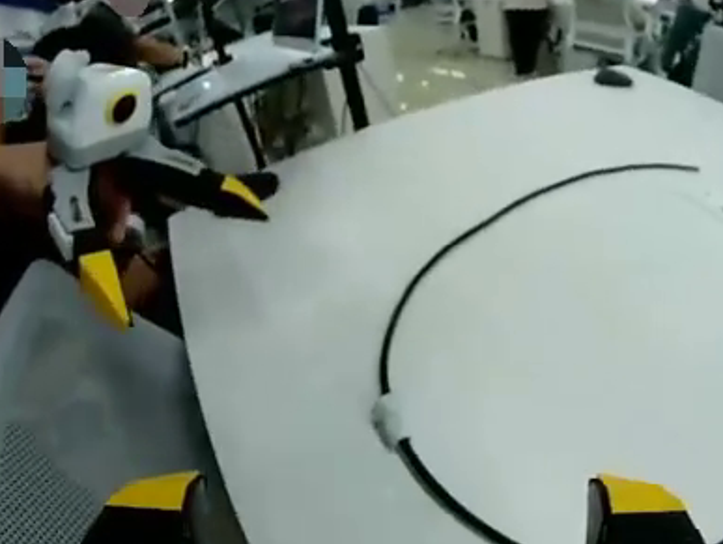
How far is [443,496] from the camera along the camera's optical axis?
206 millimetres

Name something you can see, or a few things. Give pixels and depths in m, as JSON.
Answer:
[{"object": "gland", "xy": [387, 419], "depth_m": 0.256}]

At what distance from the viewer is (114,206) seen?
25.8 centimetres

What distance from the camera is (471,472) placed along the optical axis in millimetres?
217

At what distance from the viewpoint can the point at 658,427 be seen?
0.653 feet

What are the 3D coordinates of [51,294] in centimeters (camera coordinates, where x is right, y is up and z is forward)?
(-25.5, -1.5, 25.0)

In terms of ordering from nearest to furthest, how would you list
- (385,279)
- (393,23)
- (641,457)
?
1. (641,457)
2. (385,279)
3. (393,23)

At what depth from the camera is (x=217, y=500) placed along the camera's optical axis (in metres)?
0.238

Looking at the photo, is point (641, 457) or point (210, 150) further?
point (210, 150)

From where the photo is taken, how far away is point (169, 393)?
0.999ft

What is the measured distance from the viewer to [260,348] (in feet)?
1.079

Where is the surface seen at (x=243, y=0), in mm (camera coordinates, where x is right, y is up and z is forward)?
(-1707, 3848, 4467)

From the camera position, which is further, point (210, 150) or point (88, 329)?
point (210, 150)

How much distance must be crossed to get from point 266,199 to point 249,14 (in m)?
5.585

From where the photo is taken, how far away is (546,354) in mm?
268

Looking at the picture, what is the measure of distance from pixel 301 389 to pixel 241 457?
7.0 cm

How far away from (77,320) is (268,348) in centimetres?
17.1

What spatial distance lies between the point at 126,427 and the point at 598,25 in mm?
3188
